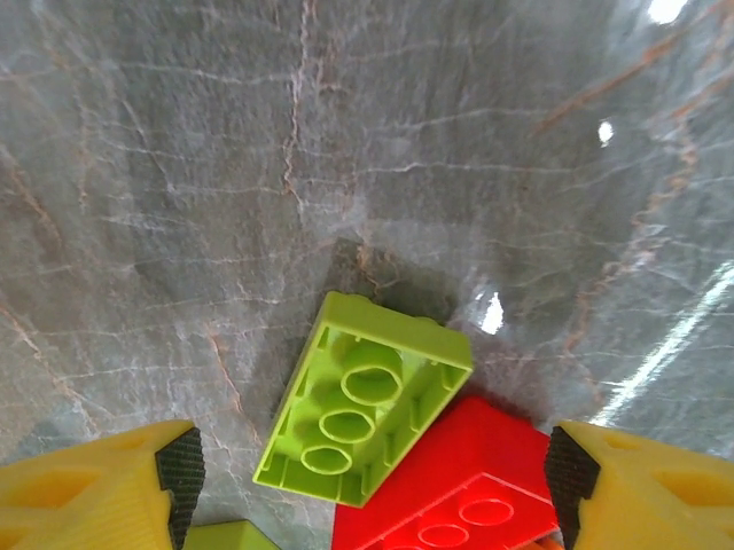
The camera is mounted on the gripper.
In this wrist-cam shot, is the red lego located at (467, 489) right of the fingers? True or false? True.
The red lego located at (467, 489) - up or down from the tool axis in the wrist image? down
